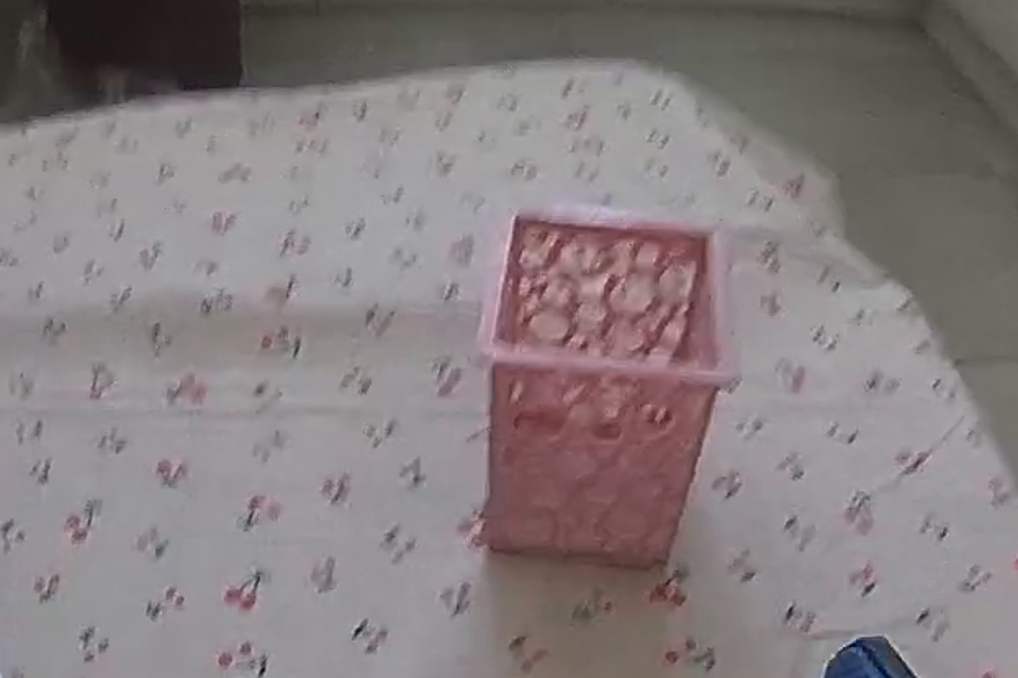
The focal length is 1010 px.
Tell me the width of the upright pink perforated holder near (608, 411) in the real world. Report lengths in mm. Close to 68 mm.
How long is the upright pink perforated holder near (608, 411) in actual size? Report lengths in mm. Roughly 120 mm.
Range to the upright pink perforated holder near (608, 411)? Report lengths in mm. Somewhere near 300 mm.
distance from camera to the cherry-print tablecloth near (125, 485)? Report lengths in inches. Maybe 15.2 in.
